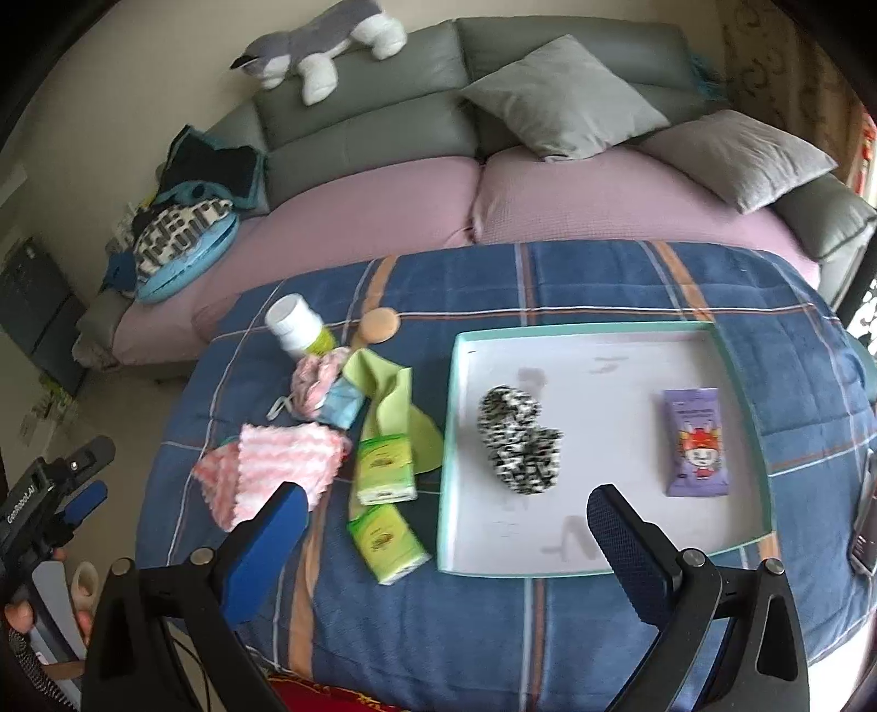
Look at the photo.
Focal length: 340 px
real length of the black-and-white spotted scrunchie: 3.7 in
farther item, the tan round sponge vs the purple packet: the tan round sponge
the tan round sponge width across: 2.2 in
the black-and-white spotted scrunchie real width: 2.1 in
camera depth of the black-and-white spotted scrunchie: 10.6 in
